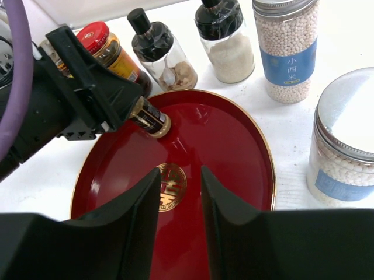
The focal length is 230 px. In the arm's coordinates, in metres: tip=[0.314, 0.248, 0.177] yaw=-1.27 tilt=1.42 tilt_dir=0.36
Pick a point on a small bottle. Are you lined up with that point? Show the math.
Small bottle: pixel (149, 119)
Where the gripper would land if lowered straight down: (237, 218)
Gap right in the image ≈ -0.094 m
Gap up in the image ≈ 0.133 m
Image right, in the arm's axes = (cos(yaw), sin(yaw)) = (cos(-1.27), sin(-1.27)) = (0.296, -0.955)
Image up, in the arm's axes = (-sin(yaw), cos(yaw)) = (0.955, 0.296)
Move = gap right * image right + gap up * image up = -0.094 * (0.296, -0.955) + 0.133 * (0.955, 0.296) = (0.099, 0.129) m
New position = tip + move = (0.314, 0.248) + (0.099, 0.129) = (0.413, 0.377) m
Distance to move = sqrt(0.099^2 + 0.129^2) = 0.163 m
Lined up (within 0.02 m)? 0.163 >= 0.02, so no
